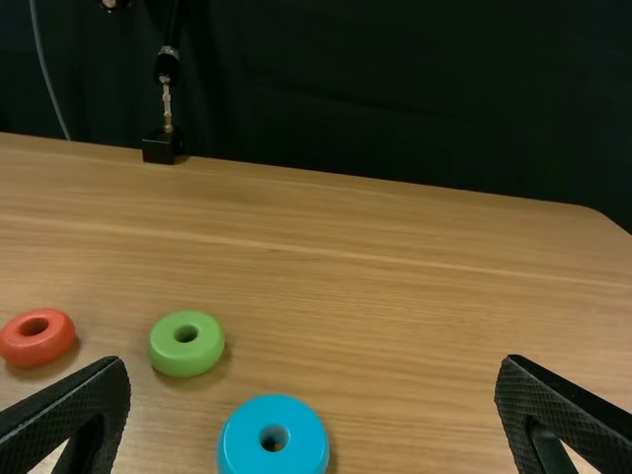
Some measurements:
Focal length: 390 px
Depth estimate for the surface at (485, 154), please.
=> 0.683 metres
Hey, which is nearer the camera, the surface at (238, 238) or the surface at (134, 90)?
=> The surface at (238, 238)
As seen in the photo, which lies farther from the camera: the surface at (266, 211) or the surface at (153, 83)?
=> The surface at (153, 83)
From where this photo was taken, how far away is the surface at (246, 402)?
=> 0.233 metres
What distance is the surface at (580, 241) from the camera at?
=> 0.520 metres
For the log: distance between the surface at (238, 238) and the surface at (246, 402)?
=> 0.218 metres
How far is the surface at (266, 211) to the surface at (580, 241)?
=> 0.429 metres
Q: distance between the surface at (153, 83) and the surface at (485, 154)?
=> 0.589 metres
